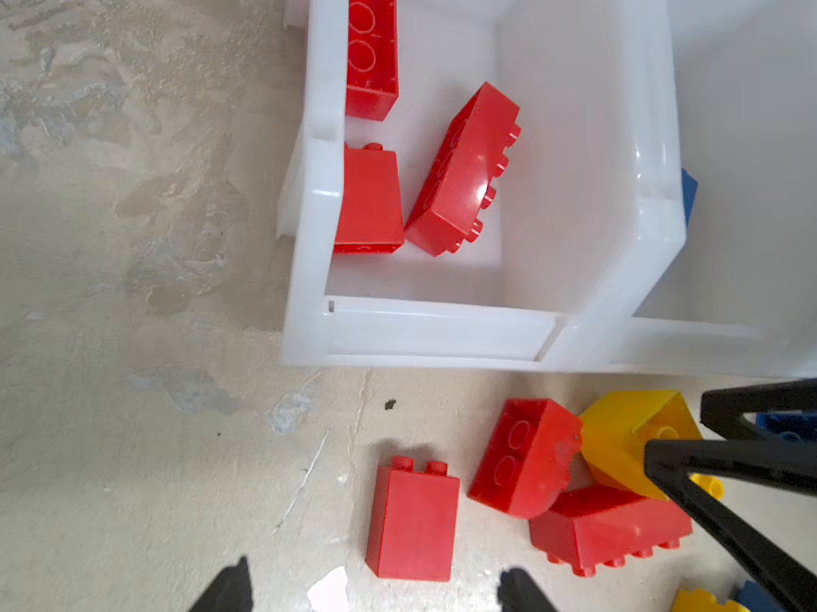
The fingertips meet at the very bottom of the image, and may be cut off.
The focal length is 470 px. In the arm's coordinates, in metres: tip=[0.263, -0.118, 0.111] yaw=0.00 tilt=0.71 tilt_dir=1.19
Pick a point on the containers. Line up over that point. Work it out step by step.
Containers: at (585, 142)
Spot straight below the gripper: (297, 514)
Gap right in the image ≈ 0.097 m
Gap up in the image ≈ 0.132 m
Image right, in the arm's axes = (cos(yaw), sin(yaw)) = (cos(0.00), sin(0.00)) = (1.000, 0.000)
Image up, in the arm's axes = (-sin(yaw), cos(yaw)) = (0.000, 1.000)
Move = gap right × image right + gap up × image up = 0.097 × (1.000, 0.000) + 0.132 × (0.000, 1.000) = (0.097, 0.132) m
New position = tip + move = (0.263, -0.118) + (0.097, 0.132) = (0.360, 0.014) m
Distance to move = √(0.097² + 0.132²) = 0.164 m
Lined up already (within 0.02 m)? 0.164 ≥ 0.02, so no
